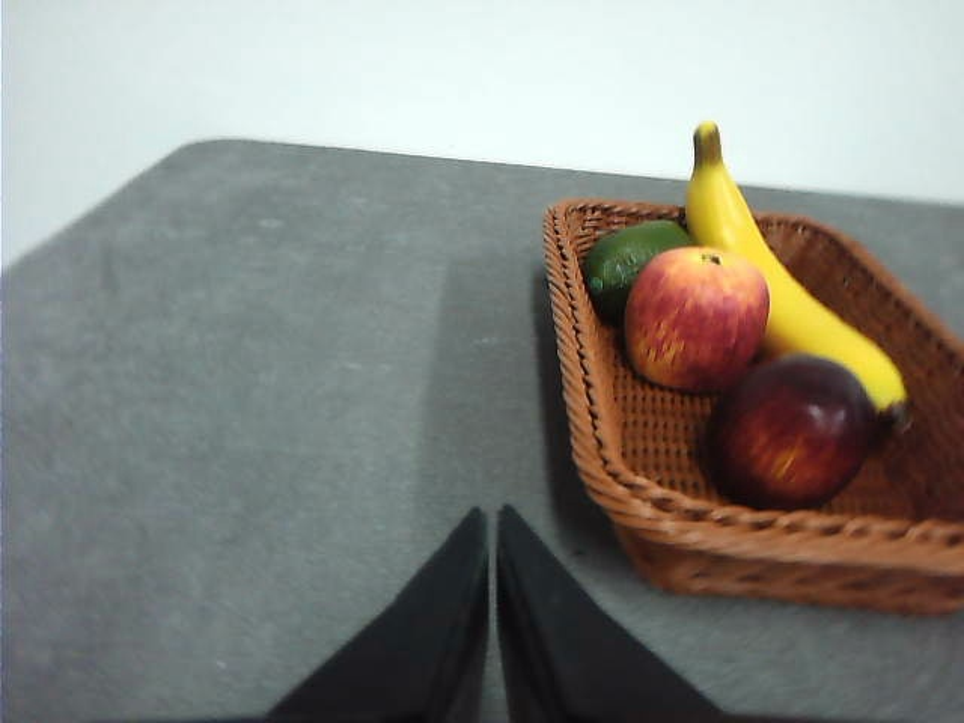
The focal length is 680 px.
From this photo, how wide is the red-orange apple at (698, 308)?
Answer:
2.6in
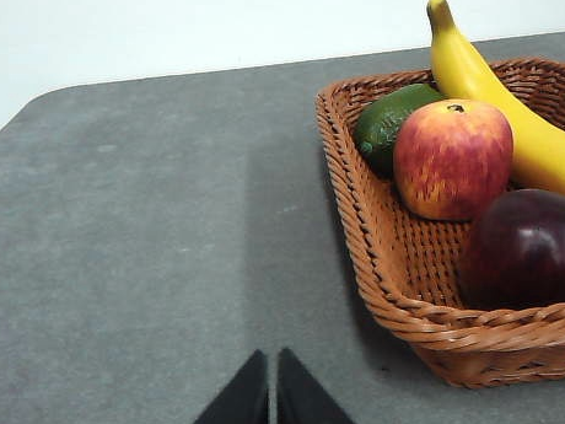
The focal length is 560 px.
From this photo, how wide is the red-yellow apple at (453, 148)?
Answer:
2.6in
